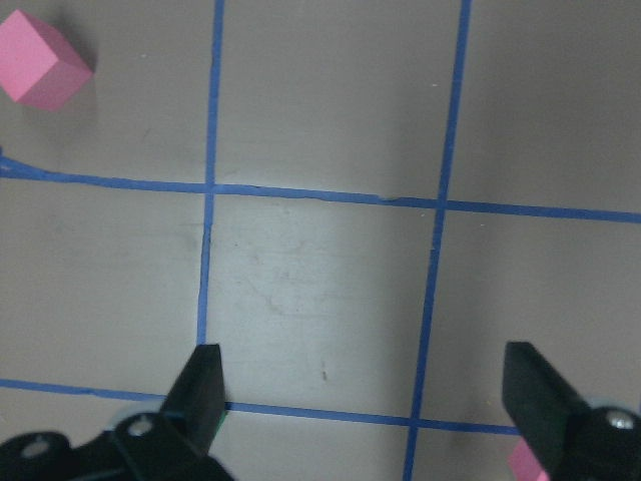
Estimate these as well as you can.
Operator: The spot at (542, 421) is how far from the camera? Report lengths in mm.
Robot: Approx. 117 mm.
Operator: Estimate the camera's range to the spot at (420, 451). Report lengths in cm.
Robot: Approx. 52.4 cm.
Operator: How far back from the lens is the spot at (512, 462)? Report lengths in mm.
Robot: Approx. 497 mm.
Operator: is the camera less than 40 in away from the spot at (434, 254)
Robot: Yes.
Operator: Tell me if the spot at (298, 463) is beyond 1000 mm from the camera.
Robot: No.
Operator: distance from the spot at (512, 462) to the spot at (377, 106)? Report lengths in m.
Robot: Approx. 0.400 m.
